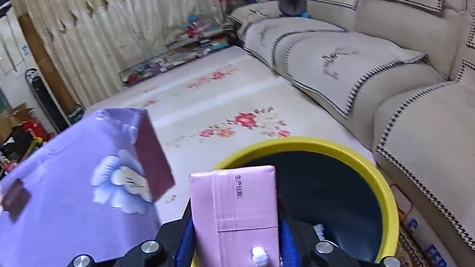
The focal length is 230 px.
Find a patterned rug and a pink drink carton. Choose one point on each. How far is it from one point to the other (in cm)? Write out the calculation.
Patterned rug: pixel (223, 111), depth ≈ 132.6 cm
Pink drink carton: pixel (235, 220), depth ≈ 9.7 cm
Gap in the image plane ≈ 24.4 cm
Depth gap = 132.6 - 9.7 = 122.9 cm
Distance = √(gap in the image plane² + depth gap²) = √(24.4² + 122.9²) = 125.3 cm
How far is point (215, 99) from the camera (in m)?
1.48
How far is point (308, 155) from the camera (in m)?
0.29
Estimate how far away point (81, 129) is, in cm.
36.9
